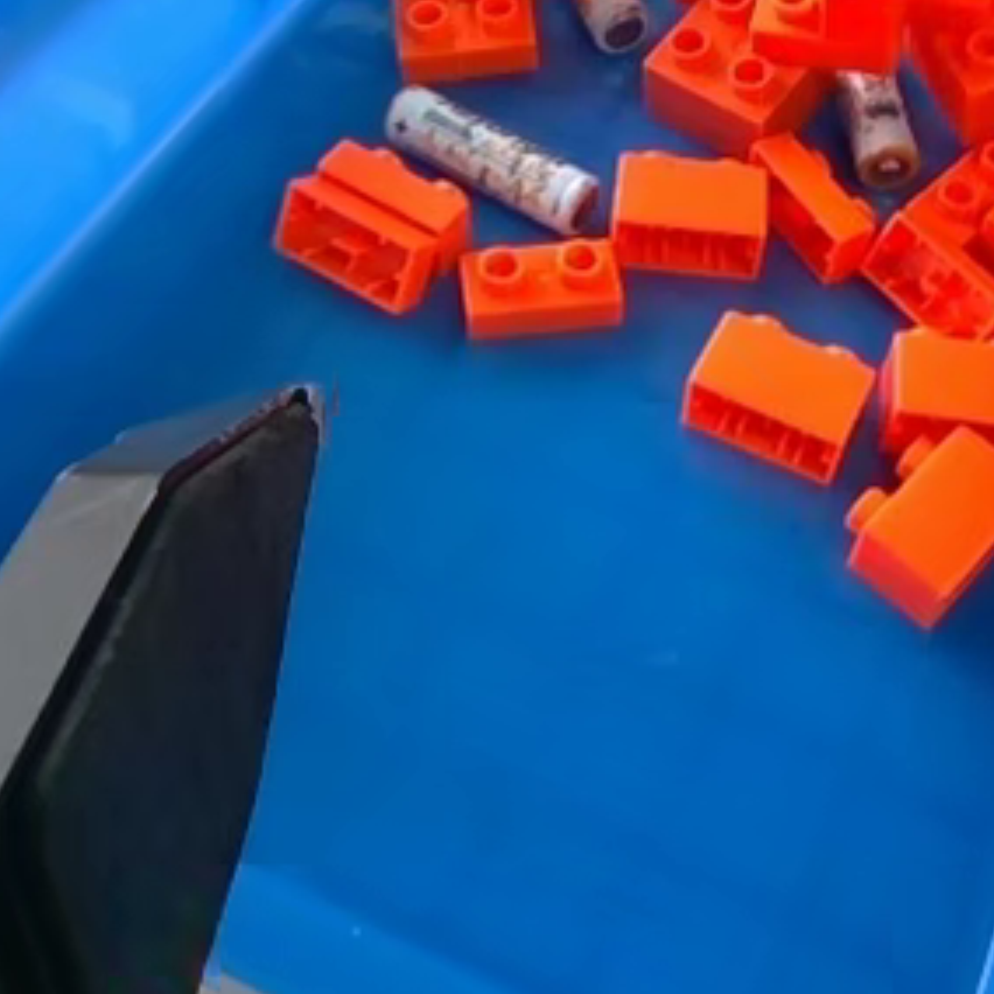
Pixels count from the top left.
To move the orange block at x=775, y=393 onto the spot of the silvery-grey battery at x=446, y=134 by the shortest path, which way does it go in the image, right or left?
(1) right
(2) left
2
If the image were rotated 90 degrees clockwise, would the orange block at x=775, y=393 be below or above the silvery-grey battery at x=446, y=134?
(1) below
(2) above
1
